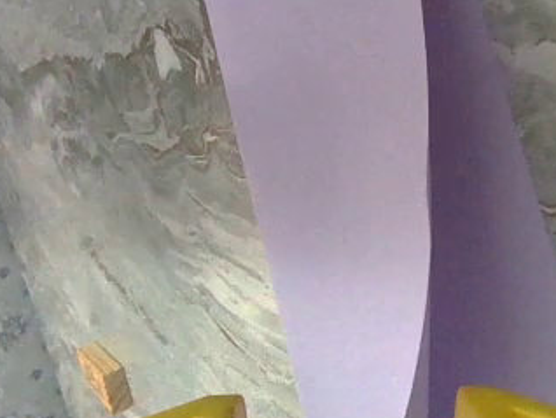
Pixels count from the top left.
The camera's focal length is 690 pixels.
Compare point <62, 256> with point <116, 149>: which one is closer to the camera?
Between point <62, 256> and point <116, 149>, the one that comes first in depth is point <116, 149>.
What's the distance to point <439, 259> from the camera position? No need to be exact.
Looking through the camera, point <439, 259> is about 0.15 meters away.
camera to point <278, 352> distance pls
No need to be exact.
The z-distance from the camera to point <278, 352> is 0.24 meters.
Which is farther away in this picture, point <203, 296> or point <422, 83>?
Of the pair point <203, 296> and point <422, 83>, the one farther out is point <203, 296>.
Estimate the true distance between point <62, 256> and point <187, 411>. No need to be exact.
Between point <62, 256> and point <187, 411>, the distance is 0.47 meters.
